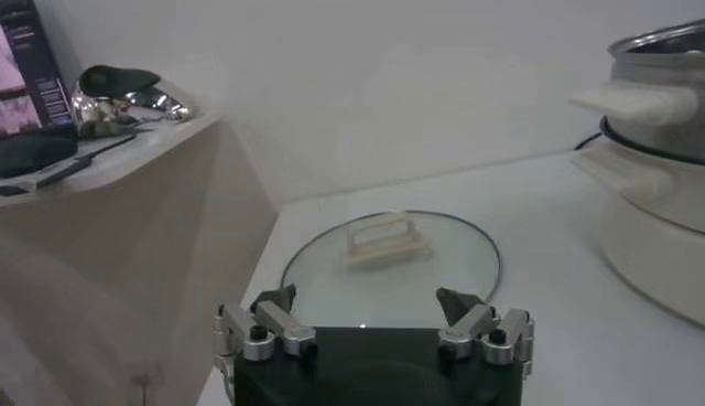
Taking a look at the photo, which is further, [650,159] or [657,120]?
[650,159]

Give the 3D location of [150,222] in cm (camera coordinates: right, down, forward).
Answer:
(-43.3, 3.7, 76.4)

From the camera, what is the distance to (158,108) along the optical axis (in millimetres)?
594

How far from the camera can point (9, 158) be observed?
435 millimetres

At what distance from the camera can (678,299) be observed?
1.006 ft

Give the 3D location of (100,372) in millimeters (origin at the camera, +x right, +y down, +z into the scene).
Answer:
(-671, 442, 949)

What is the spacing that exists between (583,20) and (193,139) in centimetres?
71.7

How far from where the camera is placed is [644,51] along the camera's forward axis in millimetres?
367

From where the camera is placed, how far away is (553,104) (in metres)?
0.650

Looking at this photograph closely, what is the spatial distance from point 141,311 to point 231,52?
0.645 metres

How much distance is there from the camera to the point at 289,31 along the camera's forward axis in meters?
0.611

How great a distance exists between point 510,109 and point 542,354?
47.1cm

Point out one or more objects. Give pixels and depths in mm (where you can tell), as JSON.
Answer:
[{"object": "glass lid", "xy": [389, 256]}, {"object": "monitor", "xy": [33, 82], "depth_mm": 617}]

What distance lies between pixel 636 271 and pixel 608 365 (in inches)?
4.00

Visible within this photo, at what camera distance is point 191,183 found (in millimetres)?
728

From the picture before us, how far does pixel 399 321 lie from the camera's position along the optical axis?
15.17 inches

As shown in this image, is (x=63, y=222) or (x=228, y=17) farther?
(x=63, y=222)
